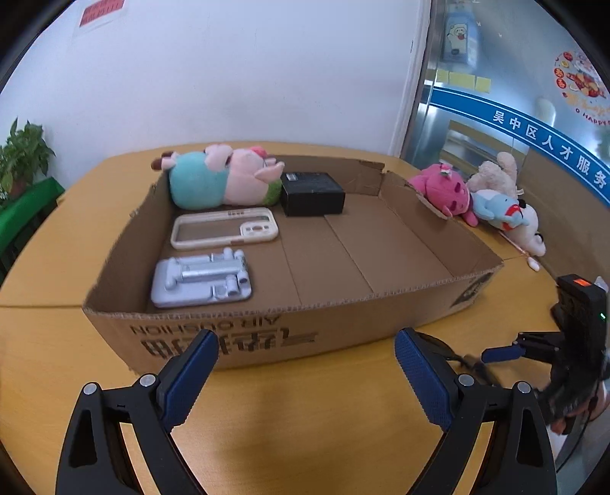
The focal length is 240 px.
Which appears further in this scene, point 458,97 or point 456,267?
point 458,97

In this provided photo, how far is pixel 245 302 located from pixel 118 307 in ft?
0.422

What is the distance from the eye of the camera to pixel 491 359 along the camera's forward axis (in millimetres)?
197

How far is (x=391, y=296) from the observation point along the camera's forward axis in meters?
0.163

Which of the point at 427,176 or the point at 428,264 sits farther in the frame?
the point at 427,176

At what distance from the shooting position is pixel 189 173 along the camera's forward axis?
0.973ft

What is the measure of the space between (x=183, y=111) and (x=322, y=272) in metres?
0.846

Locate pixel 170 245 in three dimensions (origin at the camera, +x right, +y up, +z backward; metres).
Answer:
(-0.185, 0.026, -0.284)

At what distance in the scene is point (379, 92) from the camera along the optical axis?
81.8 cm

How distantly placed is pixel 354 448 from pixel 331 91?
42.36 inches

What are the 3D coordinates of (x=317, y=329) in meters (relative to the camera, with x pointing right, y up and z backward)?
(0.009, -0.047, -0.165)

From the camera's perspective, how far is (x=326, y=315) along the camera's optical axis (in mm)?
154

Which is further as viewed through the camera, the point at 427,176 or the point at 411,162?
the point at 411,162

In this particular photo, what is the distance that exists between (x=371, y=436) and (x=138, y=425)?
0.583 ft

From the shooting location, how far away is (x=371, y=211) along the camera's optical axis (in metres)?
0.446

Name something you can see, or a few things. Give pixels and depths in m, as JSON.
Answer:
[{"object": "cardboard box", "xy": [267, 335], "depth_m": 0.153}]

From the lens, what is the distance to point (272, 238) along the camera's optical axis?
320mm

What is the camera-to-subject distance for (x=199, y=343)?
0.090 m
